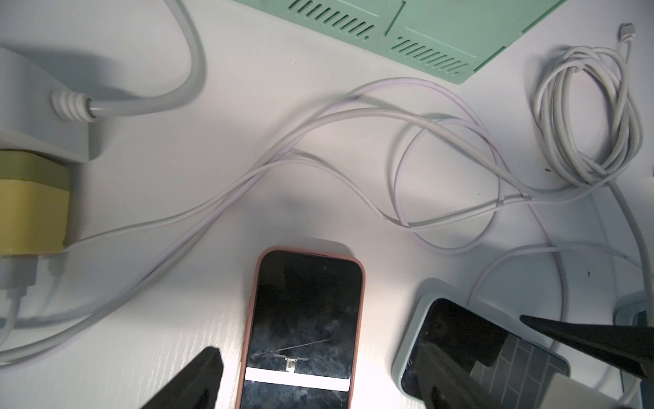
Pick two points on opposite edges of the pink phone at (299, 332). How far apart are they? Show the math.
Actual size ≈ 7.2 cm
Edges: (246, 326), (358, 339)
Size in pixels = √((358 - 246)² + (339 - 326)²) = 113 px
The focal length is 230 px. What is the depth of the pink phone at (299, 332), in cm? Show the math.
Depth = focal length · actual size / size in pixels = 230 · 7.2 / 113 = 14.7 cm
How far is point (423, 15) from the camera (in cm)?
14.4
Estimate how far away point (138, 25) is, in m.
0.140
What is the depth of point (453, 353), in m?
0.164
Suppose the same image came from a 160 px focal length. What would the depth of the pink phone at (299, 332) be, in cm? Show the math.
Depth = focal length · actual size / size in pixels = 160 · 7.2 / 113 = 10.2 cm
